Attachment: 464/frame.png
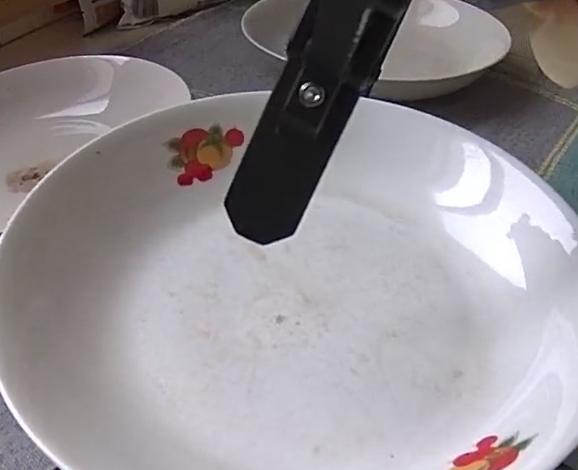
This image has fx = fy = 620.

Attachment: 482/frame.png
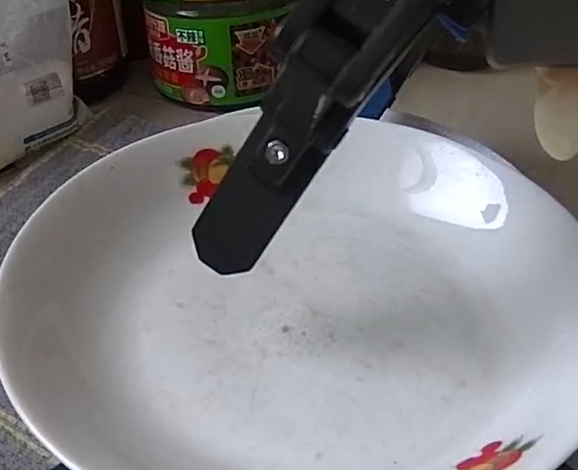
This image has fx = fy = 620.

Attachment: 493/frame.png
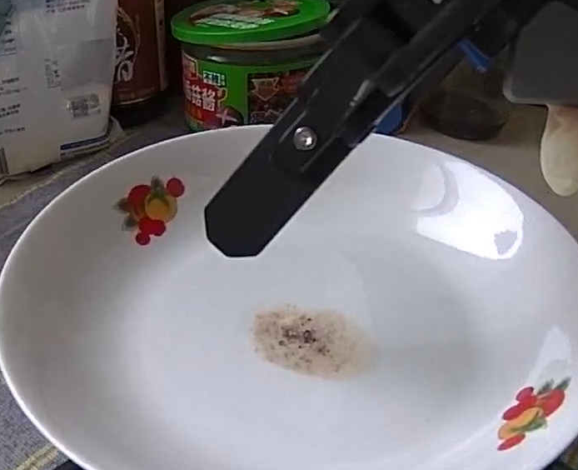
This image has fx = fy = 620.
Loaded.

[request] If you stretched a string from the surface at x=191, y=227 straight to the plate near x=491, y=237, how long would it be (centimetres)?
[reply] 10.0 cm
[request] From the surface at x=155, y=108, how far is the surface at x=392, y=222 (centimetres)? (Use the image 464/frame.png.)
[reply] 17.9 cm
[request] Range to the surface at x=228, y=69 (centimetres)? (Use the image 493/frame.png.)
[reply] 36.6 cm
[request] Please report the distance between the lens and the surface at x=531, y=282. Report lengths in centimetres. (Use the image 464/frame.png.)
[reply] 16.9 cm
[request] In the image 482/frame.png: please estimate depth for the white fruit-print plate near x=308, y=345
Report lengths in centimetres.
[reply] 16.5 cm
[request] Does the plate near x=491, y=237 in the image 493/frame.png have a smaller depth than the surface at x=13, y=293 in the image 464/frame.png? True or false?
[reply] false
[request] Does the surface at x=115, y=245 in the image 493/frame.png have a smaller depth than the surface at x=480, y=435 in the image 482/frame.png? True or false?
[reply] false
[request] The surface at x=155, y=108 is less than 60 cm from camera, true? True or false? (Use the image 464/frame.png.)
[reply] true
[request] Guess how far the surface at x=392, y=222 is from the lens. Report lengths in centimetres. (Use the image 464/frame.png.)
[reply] 20.6 cm
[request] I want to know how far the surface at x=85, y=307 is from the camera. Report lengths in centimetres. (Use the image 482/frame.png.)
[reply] 16.4 cm
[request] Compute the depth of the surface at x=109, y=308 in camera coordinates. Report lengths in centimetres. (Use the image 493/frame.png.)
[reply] 17.9 cm
